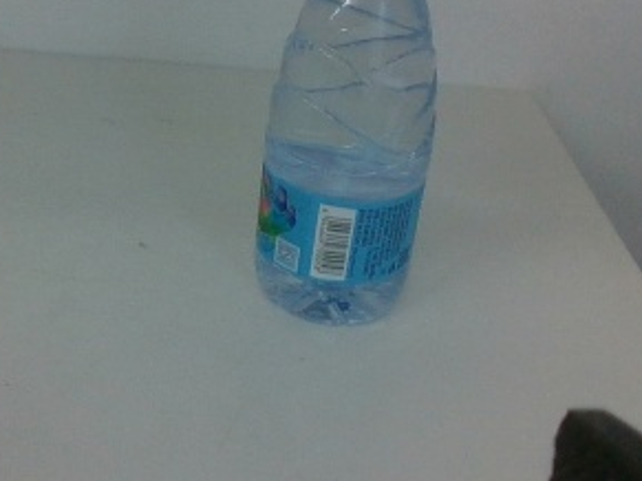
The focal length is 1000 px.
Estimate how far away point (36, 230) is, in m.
0.455
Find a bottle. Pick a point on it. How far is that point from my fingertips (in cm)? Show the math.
Where the fingertips would meet: at (270, 471), depth: about 11.9 cm
Bottle: at (349, 137), depth: about 37.5 cm
Forward = object depth - fingertip depth = 37.5 - 11.9 = 25.6 cm
Right of the fingertips: about 4.4 cm
Down from the fingertips: about -5.7 cm
Total distance = sqrt(forward^2 + right^2 + down^2) = sqrt(25.6^2 + 4.4^2 + (-5.7)^2) = 26.6 cm
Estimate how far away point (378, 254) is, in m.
0.398
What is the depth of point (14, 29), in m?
0.638
